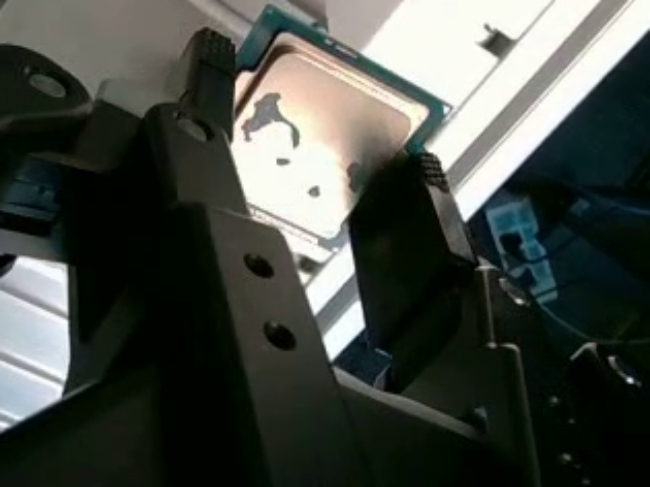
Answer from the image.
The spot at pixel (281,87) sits 0.139 m from the camera.
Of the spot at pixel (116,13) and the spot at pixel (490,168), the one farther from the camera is the spot at pixel (490,168).
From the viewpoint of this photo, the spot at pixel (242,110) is 0.140 m away.
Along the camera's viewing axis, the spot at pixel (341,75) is 0.139 m out.
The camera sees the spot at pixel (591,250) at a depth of 1.406 m.
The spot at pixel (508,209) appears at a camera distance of 1.354 m.
